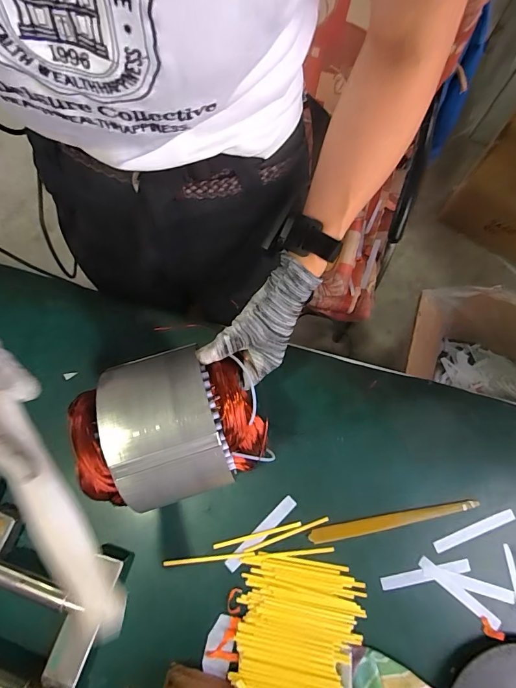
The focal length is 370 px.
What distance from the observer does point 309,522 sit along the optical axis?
17.82 inches

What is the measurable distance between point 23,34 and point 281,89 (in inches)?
7.15

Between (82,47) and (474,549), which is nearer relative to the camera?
(82,47)

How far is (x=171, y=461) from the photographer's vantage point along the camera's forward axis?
333 millimetres

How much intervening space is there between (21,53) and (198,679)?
54.8 cm

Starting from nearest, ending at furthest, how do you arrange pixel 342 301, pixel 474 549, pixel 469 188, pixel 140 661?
pixel 140 661
pixel 474 549
pixel 342 301
pixel 469 188

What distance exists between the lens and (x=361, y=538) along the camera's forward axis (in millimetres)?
454

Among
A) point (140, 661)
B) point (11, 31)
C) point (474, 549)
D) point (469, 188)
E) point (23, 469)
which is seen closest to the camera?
point (11, 31)

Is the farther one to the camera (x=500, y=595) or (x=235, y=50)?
(x=500, y=595)

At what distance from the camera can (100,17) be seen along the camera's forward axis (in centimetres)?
16.5

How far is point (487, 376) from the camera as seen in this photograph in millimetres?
1043

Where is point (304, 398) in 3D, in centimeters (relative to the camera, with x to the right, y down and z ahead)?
(6.3, 7.3, 49.3)

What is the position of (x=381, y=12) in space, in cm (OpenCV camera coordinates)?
(8.7, -23.4, 25.7)

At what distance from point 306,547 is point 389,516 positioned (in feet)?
0.361

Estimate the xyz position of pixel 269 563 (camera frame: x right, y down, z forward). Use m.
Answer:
(0.014, 0.265, 0.439)

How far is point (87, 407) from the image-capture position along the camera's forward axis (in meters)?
0.350

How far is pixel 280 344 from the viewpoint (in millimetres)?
378

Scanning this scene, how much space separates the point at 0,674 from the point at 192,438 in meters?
0.334

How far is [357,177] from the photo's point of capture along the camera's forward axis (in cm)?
31.8

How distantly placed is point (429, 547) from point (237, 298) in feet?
1.273

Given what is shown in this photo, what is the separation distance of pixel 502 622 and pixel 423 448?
20.8 centimetres

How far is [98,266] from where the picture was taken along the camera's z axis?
1.670ft

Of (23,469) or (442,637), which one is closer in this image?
(23,469)
